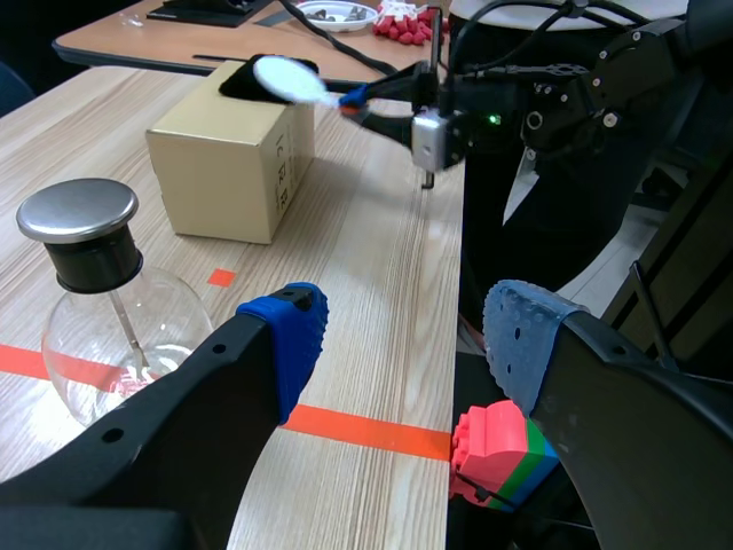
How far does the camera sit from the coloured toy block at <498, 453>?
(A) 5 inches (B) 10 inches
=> B
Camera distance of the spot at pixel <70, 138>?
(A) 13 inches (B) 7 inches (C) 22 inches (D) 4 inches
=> C
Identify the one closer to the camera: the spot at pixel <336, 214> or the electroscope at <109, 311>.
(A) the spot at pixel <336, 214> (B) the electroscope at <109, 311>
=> B
